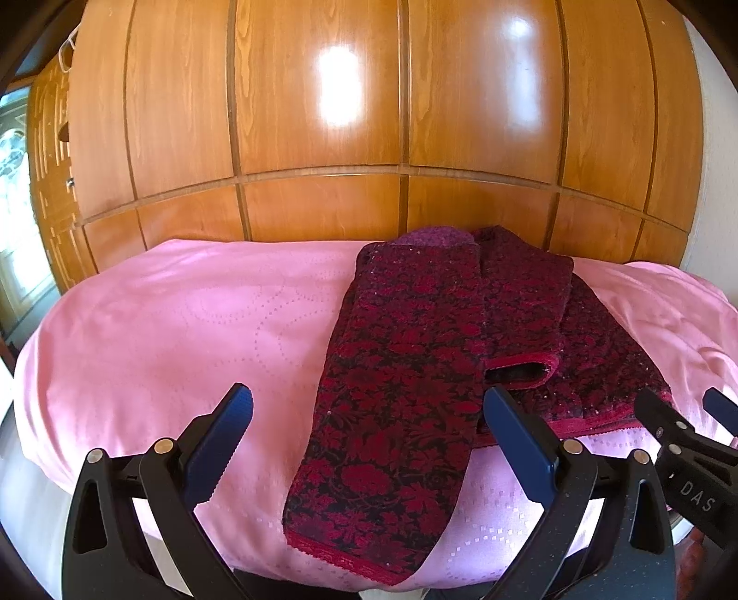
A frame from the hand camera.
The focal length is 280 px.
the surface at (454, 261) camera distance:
0.32 m
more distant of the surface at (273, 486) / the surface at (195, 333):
the surface at (195, 333)
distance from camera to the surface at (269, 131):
0.39 m
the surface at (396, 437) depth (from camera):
0.15 m
